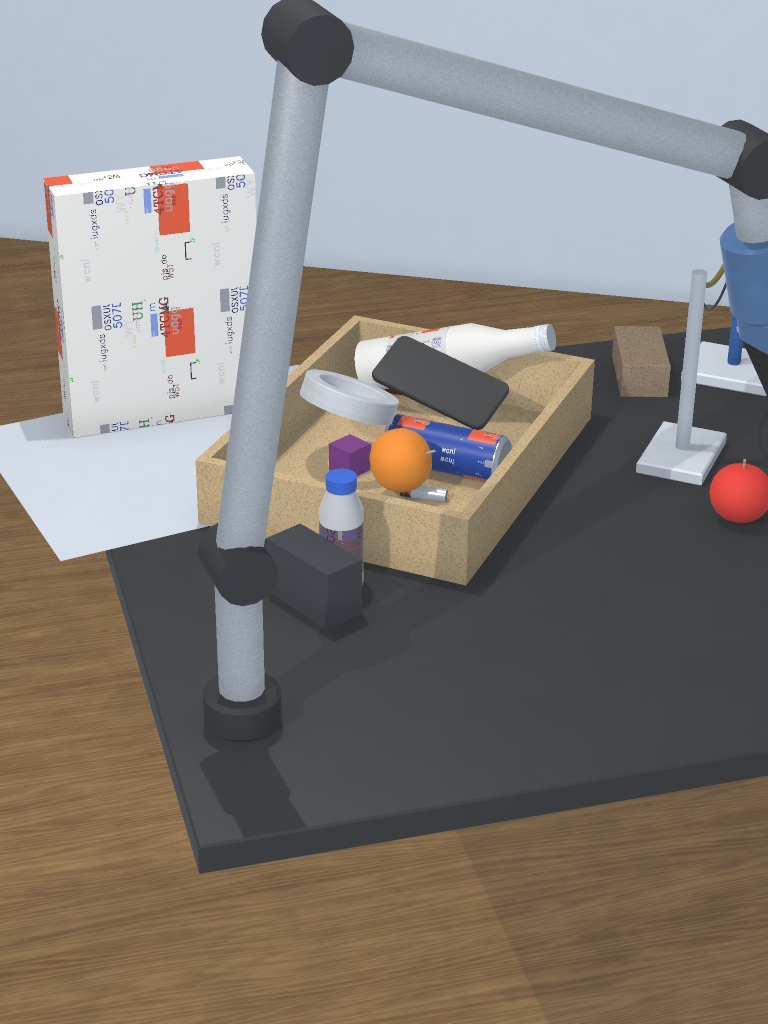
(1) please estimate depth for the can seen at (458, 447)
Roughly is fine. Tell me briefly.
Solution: Looks like 7 ft.
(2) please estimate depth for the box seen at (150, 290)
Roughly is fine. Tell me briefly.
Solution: Looks like 7 ft.
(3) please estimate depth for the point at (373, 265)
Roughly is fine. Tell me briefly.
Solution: Looks like 15 ft.
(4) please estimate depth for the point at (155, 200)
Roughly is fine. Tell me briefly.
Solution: Looks like 7 ft.
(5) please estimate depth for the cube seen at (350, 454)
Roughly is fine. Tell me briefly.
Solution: Looks like 7 ft.
